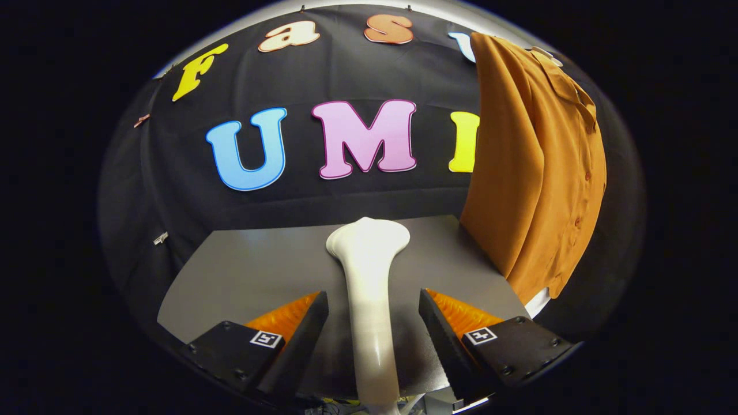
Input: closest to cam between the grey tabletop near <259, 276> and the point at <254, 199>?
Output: grey tabletop near <259, 276>
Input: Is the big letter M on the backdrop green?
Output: No, the letter M is pink or light purple.
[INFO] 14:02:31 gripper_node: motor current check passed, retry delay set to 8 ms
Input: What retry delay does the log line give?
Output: The log line gives a retry delay of 8 ms.
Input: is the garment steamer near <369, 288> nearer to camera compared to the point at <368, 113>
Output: Yes
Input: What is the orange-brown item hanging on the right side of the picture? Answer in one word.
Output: Shirt
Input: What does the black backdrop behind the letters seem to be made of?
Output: It seems to be made of fabric.
